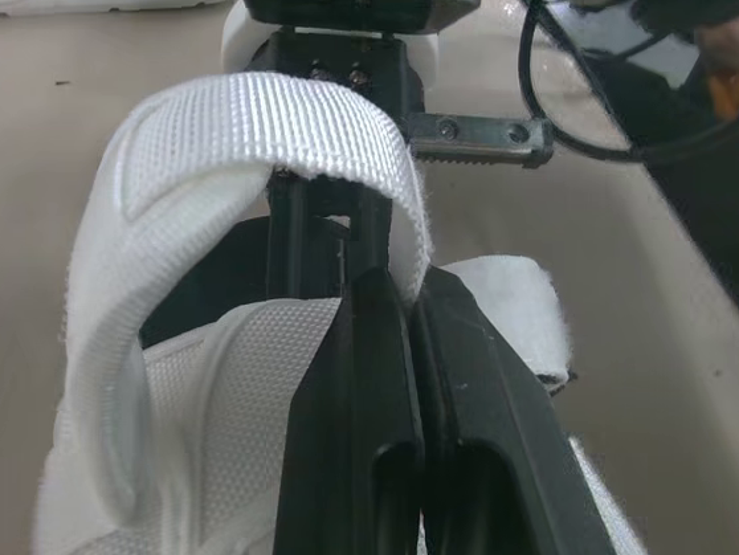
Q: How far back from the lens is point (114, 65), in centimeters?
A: 23.7 cm
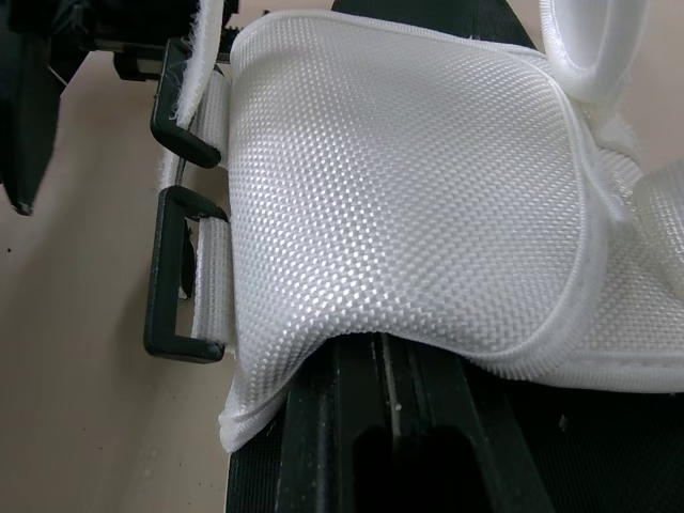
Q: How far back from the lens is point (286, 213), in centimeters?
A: 7.5 cm
